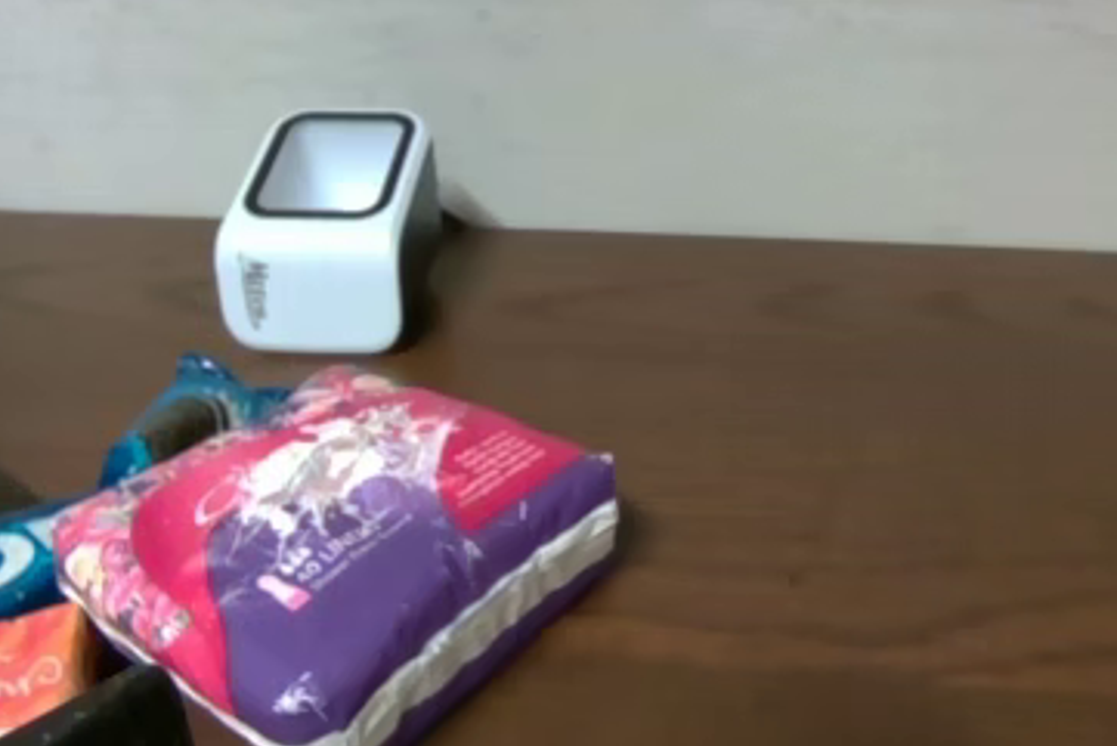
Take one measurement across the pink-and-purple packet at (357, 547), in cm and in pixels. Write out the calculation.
Real size ≈ 10.9 cm
Edge pixels: (252, 429), (478, 683)
Apparent size = sqrt((478 - 252)^2 + (683 - 429)^2) = 340 px
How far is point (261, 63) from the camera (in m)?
0.57
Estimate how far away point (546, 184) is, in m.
0.60
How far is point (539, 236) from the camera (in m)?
0.61
